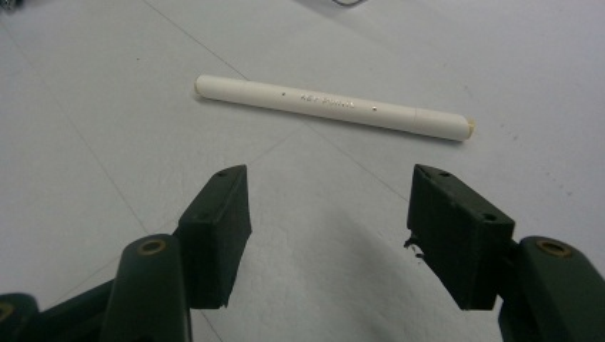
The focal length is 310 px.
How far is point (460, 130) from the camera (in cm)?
14.9
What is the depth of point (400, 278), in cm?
12.0
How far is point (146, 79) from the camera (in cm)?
19.0
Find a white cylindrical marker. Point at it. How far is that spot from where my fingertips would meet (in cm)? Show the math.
Where the fingertips would meet: pixel (326, 188), depth ~ 11.2 cm
White cylindrical marker: pixel (331, 107), depth ~ 15.9 cm
Forward = object depth - fingertip depth = 15.9 - 11.2 = 4.7 cm
Right of the fingertips ~ 0.6 cm
Down from the fingertips ~ -3.9 cm
Total distance = sqrt(forward**2 + right**2 + down**2) = sqrt(4.7**2 + 0.6**2 + (-3.9)**2) = 6.1 cm
